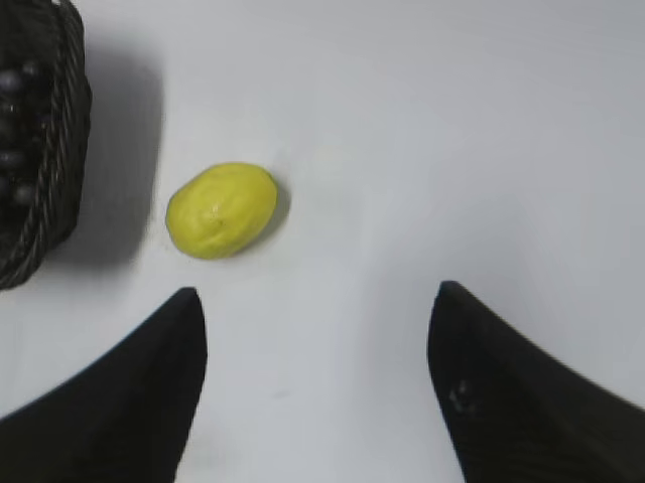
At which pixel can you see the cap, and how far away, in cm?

I can't spot any cap.

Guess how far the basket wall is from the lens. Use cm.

29.9 centimetres

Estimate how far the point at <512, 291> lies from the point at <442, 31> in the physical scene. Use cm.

21.0 centimetres

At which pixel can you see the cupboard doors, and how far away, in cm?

I'd need a view that shows the cupboard doors, and this one doesn't.

